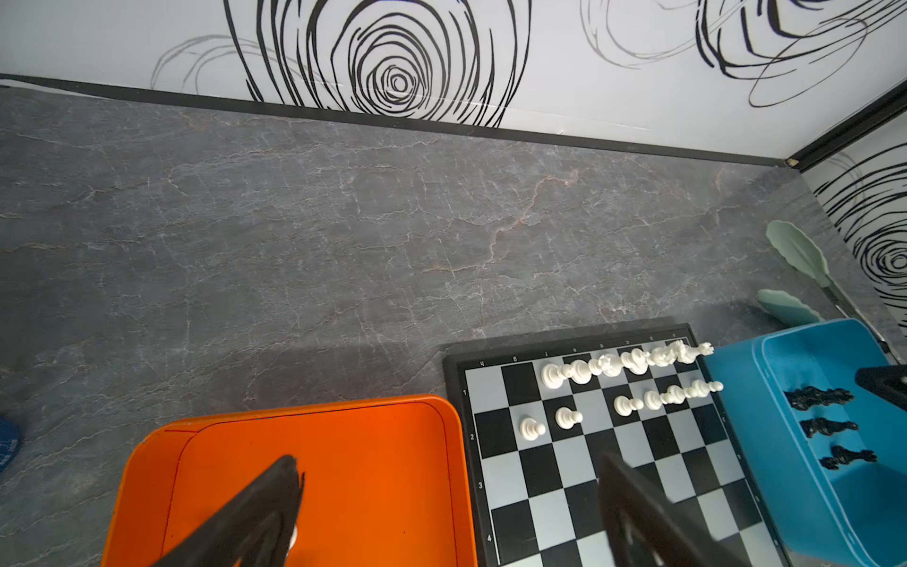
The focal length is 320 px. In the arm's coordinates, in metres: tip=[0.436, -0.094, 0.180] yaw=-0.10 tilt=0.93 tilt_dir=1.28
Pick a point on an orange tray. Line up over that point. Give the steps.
Orange tray: pixel (385, 511)
Going straight down, the gripper lands at: (393, 457)
Error right in the image ≈ -0.004 m
Error up in the image ≈ -0.032 m
Image right, in the arm's axes = (cos(yaw), sin(yaw)) = (cos(-0.10), sin(-0.10)) = (0.995, -0.100)
Image up, in the arm's axes = (-sin(yaw), cos(yaw)) = (0.100, 0.995)
Move = error right × image right + error up × image up = -0.004 × (0.995, -0.100) + (-0.032) × (0.100, 0.995) = (-0.007, -0.031) m
Target = tip + move = (0.436, -0.094) + (-0.007, -0.031) = (0.429, -0.125) m
Length of the move = √((-0.007)² + (-0.031)²) = 0.032 m
Lined up to begin with (within 0.02 m)? 0.032 ≥ 0.02, so no
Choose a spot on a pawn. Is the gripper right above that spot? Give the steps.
Pawn: pixel (568, 418)
Going straight down, the gripper lands at: (393, 457)
Error right in the image ≈ 0.139 m
Error up in the image ≈ 0.026 m
Image right, in the arm's axes = (cos(yaw), sin(yaw)) = (cos(-0.10), sin(-0.10)) = (0.995, -0.100)
Image up, in the arm's axes = (-sin(yaw), cos(yaw)) = (0.100, 0.995)
Move = error right × image right + error up × image up = 0.139 × (0.995, -0.100) + 0.026 × (0.100, 0.995) = (0.141, 0.012) m
Target = tip + move = (0.436, -0.094) + (0.141, 0.012) = (0.577, -0.082) m
Length of the move = √(0.141² + 0.012²) = 0.142 m
Lined up (within 0.02 m)? 0.142 ≥ 0.02, so no
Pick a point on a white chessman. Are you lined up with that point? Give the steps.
White chessman: pixel (606, 365)
Going straight down, the gripper lands at: (393, 457)
Error right in the image ≈ 0.163 m
Error up in the image ≈ 0.063 m
Image right, in the arm's axes = (cos(yaw), sin(yaw)) = (cos(-0.10), sin(-0.10)) = (0.995, -0.100)
Image up, in the arm's axes = (-sin(yaw), cos(yaw)) = (0.100, 0.995)
Move = error right × image right + error up × image up = 0.163 × (0.995, -0.100) + 0.063 × (0.100, 0.995) = (0.168, 0.046) m
Target = tip + move = (0.436, -0.094) + (0.168, 0.046) = (0.604, -0.048) m
Length of the move = √(0.168² + 0.046²) = 0.174 m
Lined up (within 0.02 m)? 0.174 ≥ 0.02, so no
